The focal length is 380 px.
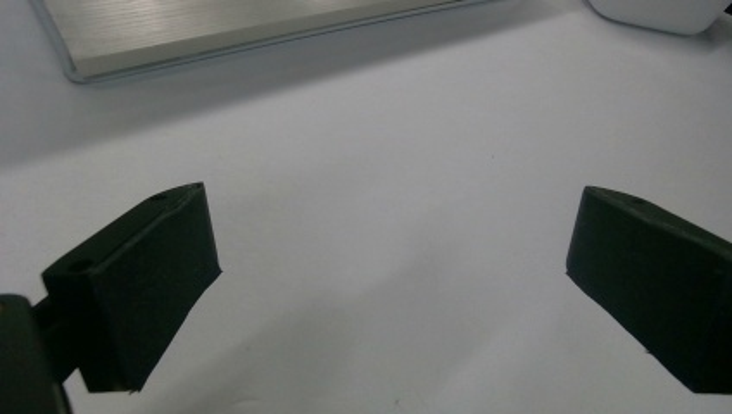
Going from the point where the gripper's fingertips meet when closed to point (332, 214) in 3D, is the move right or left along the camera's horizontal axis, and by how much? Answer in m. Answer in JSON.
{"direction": "left", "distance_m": 0.025}

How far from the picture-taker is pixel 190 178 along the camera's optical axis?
6.60 inches

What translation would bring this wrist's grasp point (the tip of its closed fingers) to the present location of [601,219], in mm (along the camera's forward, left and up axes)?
(-27, -44, -1)

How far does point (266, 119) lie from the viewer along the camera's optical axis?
0.20 m

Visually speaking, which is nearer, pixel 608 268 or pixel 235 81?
pixel 608 268

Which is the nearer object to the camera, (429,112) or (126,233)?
(126,233)

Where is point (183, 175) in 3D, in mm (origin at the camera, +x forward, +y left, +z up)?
(168, 82, 15)

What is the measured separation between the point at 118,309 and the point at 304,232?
101 millimetres

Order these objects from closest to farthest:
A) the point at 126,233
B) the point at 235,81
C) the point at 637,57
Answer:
the point at 126,233 < the point at 235,81 < the point at 637,57

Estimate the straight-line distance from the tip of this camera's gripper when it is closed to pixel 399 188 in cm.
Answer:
7.5

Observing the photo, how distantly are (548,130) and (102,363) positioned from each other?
0.25 m

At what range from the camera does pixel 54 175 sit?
0.16 meters

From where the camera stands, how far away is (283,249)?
0.506 feet

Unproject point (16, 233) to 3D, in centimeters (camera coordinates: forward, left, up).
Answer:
(13.9, 13.0, -1.0)

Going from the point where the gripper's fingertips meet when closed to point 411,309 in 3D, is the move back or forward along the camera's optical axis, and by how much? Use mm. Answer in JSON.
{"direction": "forward", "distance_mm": 36}

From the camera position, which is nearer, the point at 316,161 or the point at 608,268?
the point at 608,268

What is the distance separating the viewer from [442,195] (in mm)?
187

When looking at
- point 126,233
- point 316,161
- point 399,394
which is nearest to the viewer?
point 126,233

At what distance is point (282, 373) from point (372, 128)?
13.4 cm

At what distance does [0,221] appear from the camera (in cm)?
14.1

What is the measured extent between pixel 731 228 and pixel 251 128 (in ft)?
0.90

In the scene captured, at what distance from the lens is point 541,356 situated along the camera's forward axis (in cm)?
14.5

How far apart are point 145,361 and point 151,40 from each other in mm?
190

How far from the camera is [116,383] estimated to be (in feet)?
0.21

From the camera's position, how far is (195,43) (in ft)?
0.68

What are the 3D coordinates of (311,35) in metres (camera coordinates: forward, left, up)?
(0.253, 0.037, 0.116)

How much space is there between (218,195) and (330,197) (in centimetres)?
4.9
